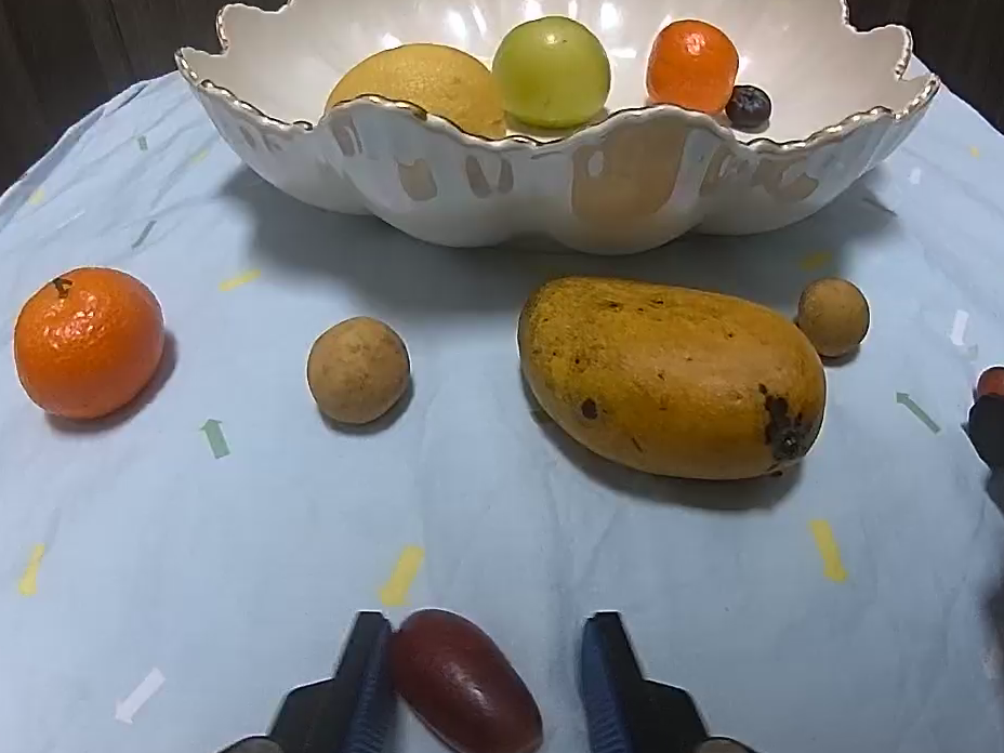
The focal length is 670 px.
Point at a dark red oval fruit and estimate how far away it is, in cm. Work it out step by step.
Position in the image: (454, 677)
Edges: (428, 727), (502, 653)
Size in the image = sqrt((502 - 428)^2 + (727 - 653)^2) = 105 px
Real size ≈ 1.8 cm
Distance from the camera = focal length * real size / size in the image = 670 * 1.8 / 105 = 11.5 cm
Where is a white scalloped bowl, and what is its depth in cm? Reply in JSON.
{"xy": [647, 175], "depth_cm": 13.7}
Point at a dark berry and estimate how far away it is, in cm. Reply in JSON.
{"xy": [750, 106], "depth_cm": 23.5}
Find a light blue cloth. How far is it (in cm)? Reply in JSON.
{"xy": [960, 663], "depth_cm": 11.2}
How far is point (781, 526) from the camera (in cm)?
13.8
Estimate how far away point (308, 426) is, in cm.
16.5
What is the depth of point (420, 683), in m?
0.11
